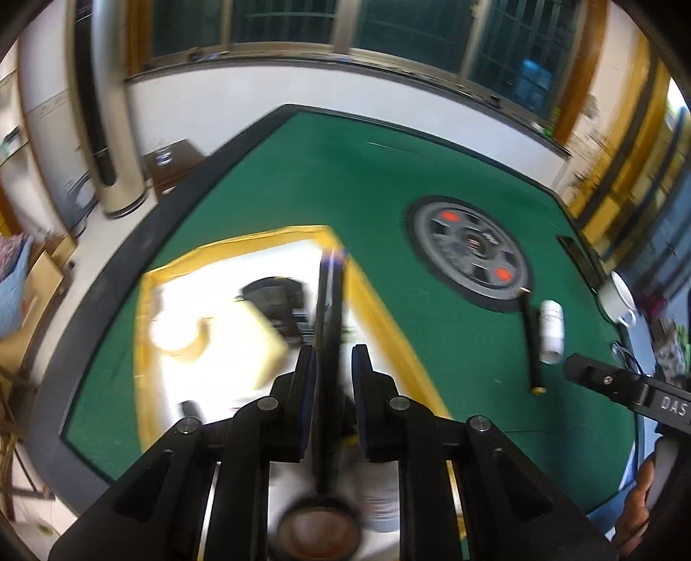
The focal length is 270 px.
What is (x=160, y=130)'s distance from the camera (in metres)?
1.151

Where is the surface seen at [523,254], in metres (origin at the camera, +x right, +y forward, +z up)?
(0.302, 0.343, 0.047)

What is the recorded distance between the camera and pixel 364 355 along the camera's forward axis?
0.360 ft

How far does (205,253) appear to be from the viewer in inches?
8.55

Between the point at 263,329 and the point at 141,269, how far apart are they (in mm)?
166

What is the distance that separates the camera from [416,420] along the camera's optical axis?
0.234 ft

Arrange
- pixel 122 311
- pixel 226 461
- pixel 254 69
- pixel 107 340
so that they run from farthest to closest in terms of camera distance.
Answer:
pixel 254 69 > pixel 122 311 > pixel 107 340 > pixel 226 461

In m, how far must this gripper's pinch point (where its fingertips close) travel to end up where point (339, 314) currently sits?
0.021

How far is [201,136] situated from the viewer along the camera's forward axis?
3.973ft

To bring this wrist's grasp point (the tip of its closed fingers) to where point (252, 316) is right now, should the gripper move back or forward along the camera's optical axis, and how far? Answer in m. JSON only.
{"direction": "forward", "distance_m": 0.053}

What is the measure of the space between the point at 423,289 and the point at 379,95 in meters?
1.129

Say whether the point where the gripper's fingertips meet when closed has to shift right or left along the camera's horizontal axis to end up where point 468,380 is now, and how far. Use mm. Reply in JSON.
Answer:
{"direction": "right", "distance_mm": 123}

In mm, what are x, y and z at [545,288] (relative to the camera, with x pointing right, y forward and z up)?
(319, 307, -6)

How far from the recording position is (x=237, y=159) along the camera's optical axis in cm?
37.7

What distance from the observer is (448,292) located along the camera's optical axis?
26.9 cm

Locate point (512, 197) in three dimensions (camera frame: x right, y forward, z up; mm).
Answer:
(397, 469, 192)

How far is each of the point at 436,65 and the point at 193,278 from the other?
54.58 inches

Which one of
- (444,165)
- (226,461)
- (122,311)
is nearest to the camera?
(226,461)

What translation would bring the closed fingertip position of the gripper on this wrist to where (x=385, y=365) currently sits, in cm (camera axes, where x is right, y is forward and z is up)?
(3.9, 6.1, -2.6)

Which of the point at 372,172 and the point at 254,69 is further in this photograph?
the point at 254,69

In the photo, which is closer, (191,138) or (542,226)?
(542,226)

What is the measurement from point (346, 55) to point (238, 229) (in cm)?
120.7

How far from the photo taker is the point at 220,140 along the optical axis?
4.045 ft

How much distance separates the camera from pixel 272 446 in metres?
0.066

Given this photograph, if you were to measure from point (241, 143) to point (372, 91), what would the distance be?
904 millimetres

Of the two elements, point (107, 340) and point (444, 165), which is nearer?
point (107, 340)

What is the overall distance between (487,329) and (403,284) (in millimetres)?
106
